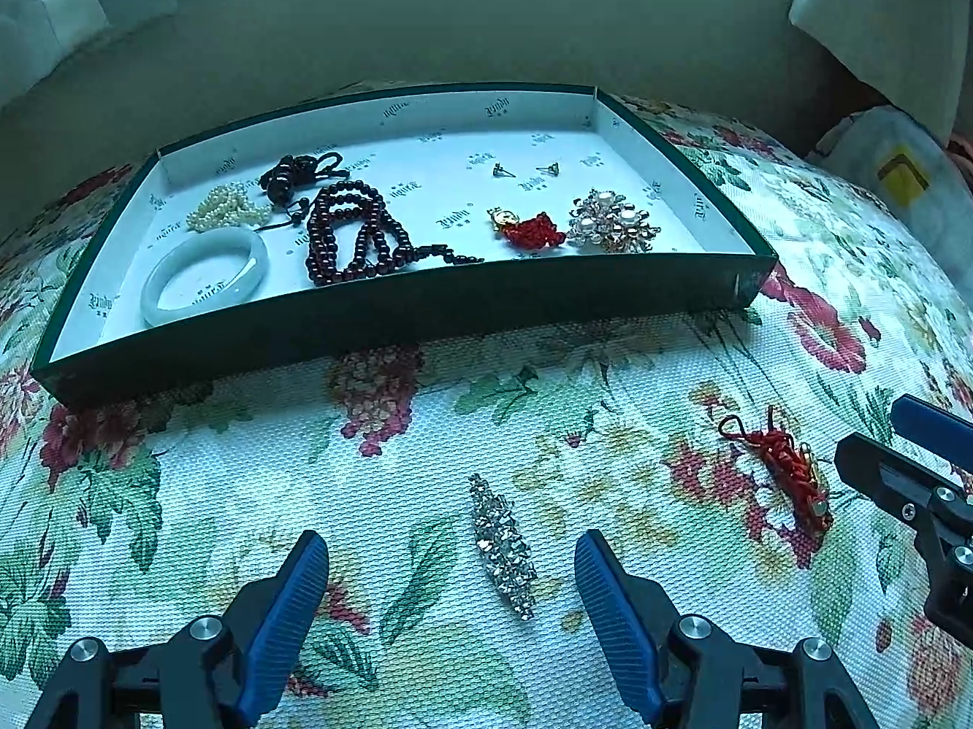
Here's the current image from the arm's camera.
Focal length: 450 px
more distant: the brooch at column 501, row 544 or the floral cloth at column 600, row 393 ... floral cloth
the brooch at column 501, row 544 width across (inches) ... 0.5
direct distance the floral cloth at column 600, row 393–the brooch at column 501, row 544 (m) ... 0.067
